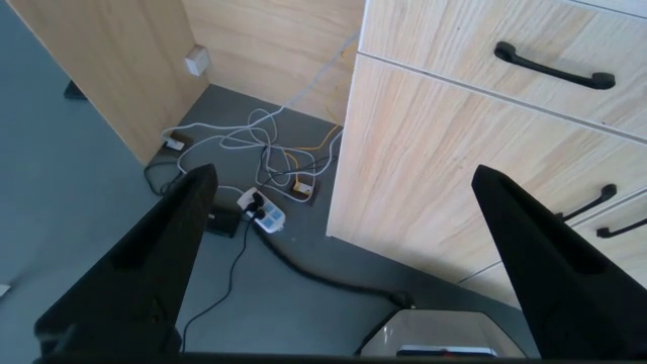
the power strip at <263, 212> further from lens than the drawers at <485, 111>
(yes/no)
Yes.
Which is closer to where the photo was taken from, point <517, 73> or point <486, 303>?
Point <517, 73>.
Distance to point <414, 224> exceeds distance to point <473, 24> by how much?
0.420 m.
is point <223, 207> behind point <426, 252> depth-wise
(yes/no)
Yes.
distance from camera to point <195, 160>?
1.167 m.
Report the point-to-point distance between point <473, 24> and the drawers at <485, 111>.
0.128 m.
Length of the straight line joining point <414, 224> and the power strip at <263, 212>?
0.496 m.
